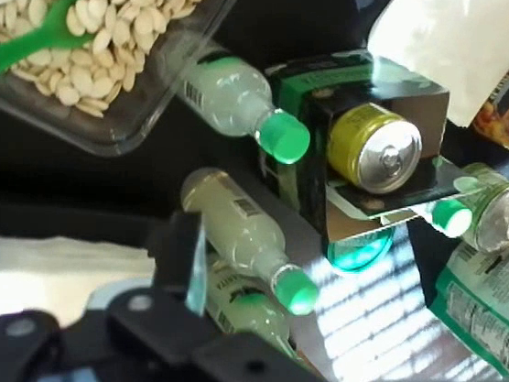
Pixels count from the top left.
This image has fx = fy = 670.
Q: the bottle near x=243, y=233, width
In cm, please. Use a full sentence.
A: Edge to edge, the bottle near x=243, y=233 spans 4.6 centimetres.
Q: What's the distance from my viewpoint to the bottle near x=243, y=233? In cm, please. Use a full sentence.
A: The bottle near x=243, y=233 lies at roughly 49.3 centimetres from the camera.
